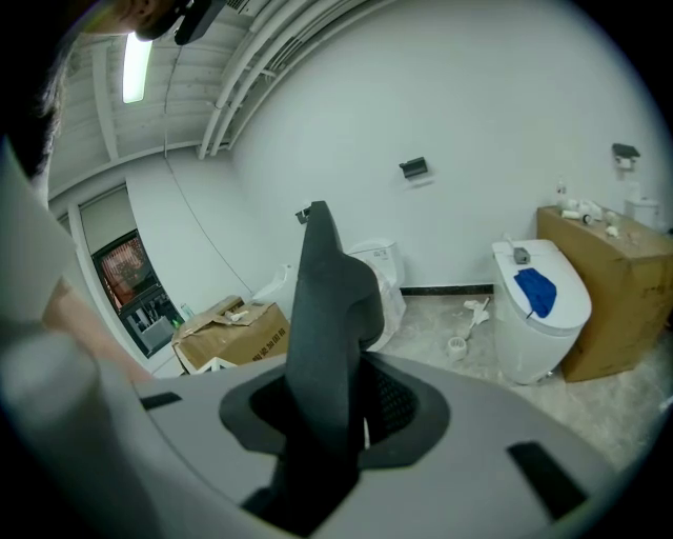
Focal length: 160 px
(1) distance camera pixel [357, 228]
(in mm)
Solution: approx. 1405 millimeters
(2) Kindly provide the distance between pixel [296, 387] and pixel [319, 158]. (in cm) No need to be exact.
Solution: approx. 159 centimeters
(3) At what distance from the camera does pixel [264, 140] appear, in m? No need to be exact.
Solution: approx. 1.41 meters
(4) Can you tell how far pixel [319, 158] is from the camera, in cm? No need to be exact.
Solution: approx. 124 centimeters
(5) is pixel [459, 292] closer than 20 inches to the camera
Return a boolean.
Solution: false
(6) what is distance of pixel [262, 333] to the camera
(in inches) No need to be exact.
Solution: approx. 44 inches
